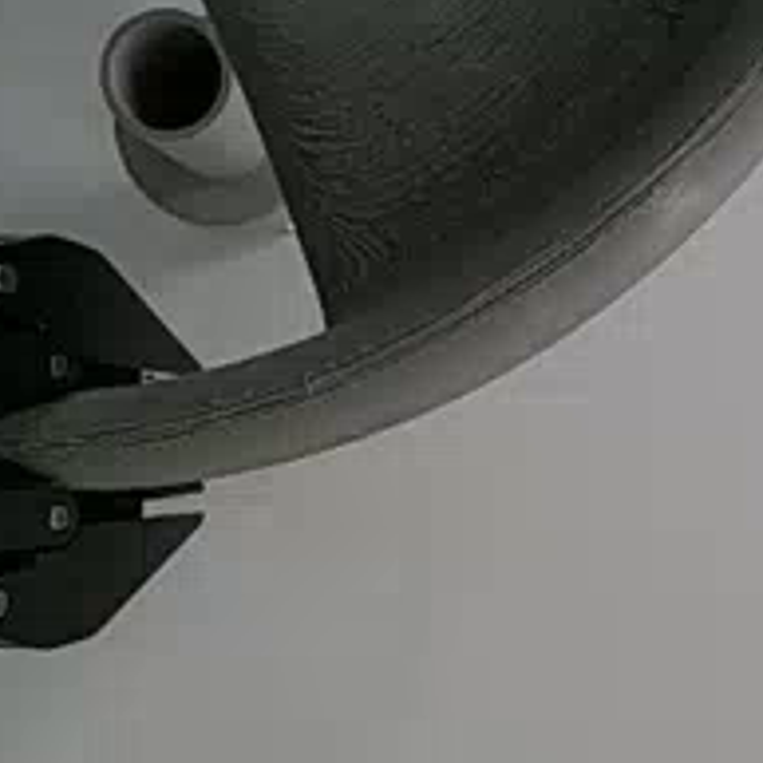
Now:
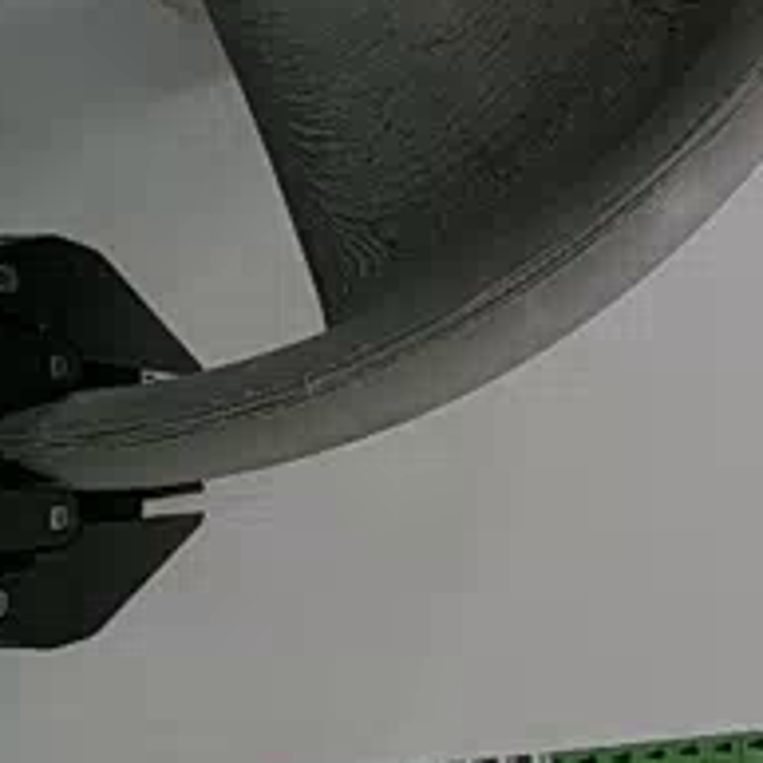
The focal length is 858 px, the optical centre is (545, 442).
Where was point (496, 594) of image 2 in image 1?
[478, 701]
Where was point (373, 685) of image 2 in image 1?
out of view
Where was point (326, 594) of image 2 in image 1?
[328, 704]
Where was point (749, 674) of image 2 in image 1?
out of view
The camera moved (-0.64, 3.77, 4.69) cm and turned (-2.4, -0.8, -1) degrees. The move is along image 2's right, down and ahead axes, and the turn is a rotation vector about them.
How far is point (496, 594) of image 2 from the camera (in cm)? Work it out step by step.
In image 1: (478, 701)
Lens distortion: small
Without the rotation = (478, 701) rotated by (2.4, 0.8, 1) degrees = (487, 661)
Disparity in y = 661 - 594 = 67 px
Pixels from centre = 661 - 442 = 219 px
Depth = (focal length * move down - pixels from centre * move ahead) / disparity = (858 * 3.77 - 219 * 4.69) / 67 = (3234.66 - 1027.11) / 67 = 2207.55 / 67 = 32.9 cm
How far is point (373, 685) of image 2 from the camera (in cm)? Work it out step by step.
In image 1: out of view, so can't triangulate
Estimated depth ≈ 33.0 cm
